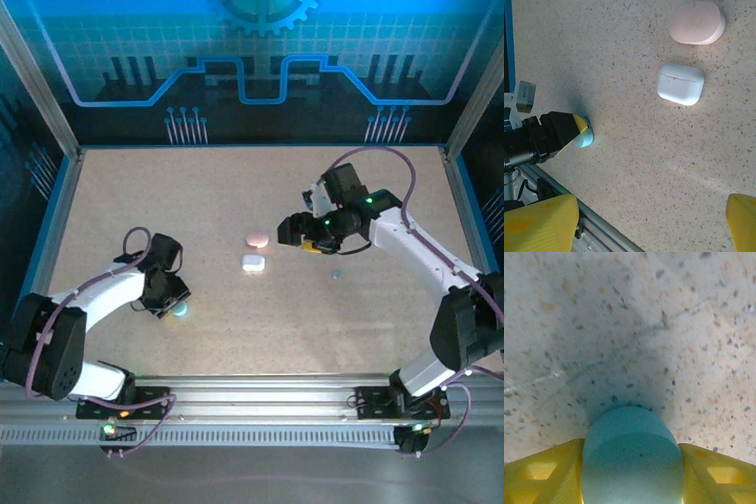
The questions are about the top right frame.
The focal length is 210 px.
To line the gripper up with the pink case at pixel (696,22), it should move 47 mm to the right and 77 mm up.
